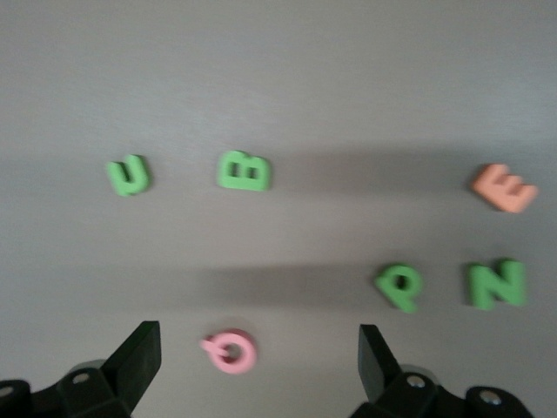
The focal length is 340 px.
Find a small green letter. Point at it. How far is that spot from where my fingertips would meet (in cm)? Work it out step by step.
Where the fingertips would meet: pixel (260, 340), depth ~ 16.4 cm
Small green letter: pixel (399, 282), depth ~ 23.4 cm
Ahead = object depth - fingertip depth = 23.4 - 16.4 = 7.0 cm
Right of the fingertips ~ 9.2 cm
Down from the fingertips ~ -1.4 cm
Total distance = sqrt(ahead**2 + right**2 + down**2) = sqrt(7.0**2 + 9.2**2 + (-1.4)**2) = 11.6 cm
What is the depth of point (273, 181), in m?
0.228
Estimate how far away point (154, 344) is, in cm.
14.5
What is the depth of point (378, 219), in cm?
22.9
